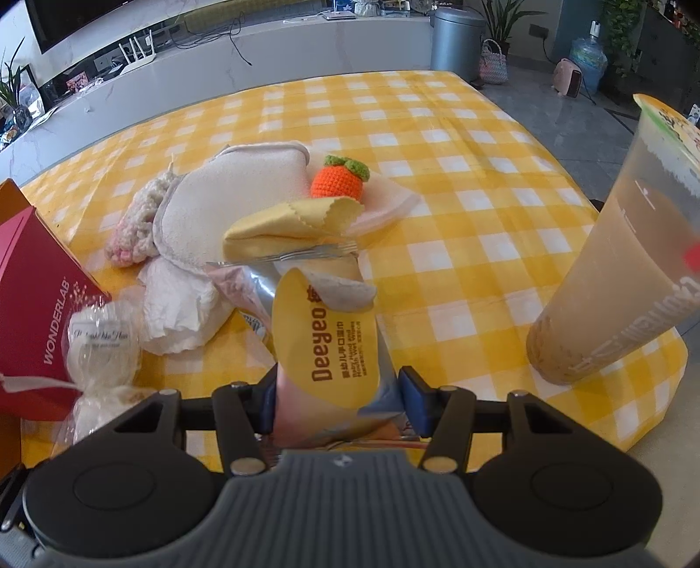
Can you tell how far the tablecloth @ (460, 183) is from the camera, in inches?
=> The depth is 11.0 in.
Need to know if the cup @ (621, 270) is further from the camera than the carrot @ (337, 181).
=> no
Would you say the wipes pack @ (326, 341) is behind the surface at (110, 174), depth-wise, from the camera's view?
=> no
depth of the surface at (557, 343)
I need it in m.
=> About 0.159 m.
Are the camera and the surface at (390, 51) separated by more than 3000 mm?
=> no
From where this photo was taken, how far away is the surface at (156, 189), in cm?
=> About 22.4 cm.
